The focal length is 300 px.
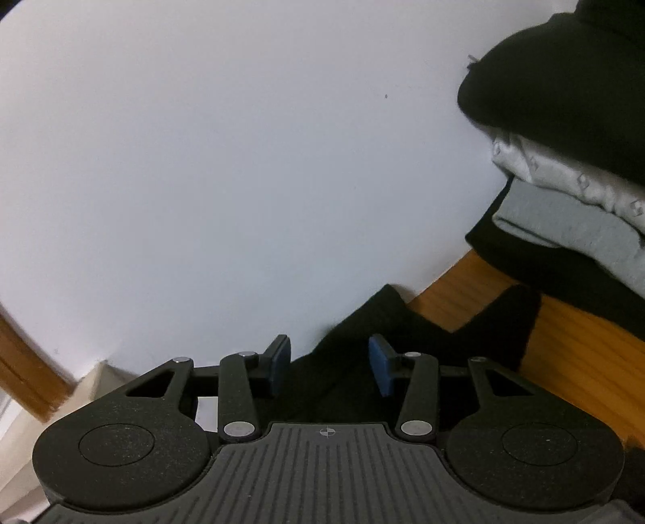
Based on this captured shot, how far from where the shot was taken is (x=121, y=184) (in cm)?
11.8

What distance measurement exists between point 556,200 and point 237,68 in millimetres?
211

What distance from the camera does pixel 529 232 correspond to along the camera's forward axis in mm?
173

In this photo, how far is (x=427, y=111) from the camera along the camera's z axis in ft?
0.537

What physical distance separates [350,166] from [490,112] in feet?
0.339

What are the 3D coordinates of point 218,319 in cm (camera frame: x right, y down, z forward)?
(-6.5, 2.9, 16.6)

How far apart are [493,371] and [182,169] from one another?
154mm

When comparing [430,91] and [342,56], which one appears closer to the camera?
[342,56]

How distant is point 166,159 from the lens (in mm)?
123

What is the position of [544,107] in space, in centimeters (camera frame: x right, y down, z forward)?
(12.2, -9.1, 11.6)

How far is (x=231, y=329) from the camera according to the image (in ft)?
0.562

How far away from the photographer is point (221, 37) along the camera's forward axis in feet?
0.351

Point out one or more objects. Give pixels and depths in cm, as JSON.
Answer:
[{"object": "black garment", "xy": [403, 322], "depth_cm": 19.0}]

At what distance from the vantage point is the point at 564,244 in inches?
5.70

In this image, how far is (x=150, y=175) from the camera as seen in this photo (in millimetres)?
122

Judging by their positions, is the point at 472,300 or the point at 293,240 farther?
the point at 472,300

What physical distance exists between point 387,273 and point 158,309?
14.6cm

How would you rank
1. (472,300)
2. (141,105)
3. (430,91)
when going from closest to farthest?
(141,105) < (430,91) < (472,300)
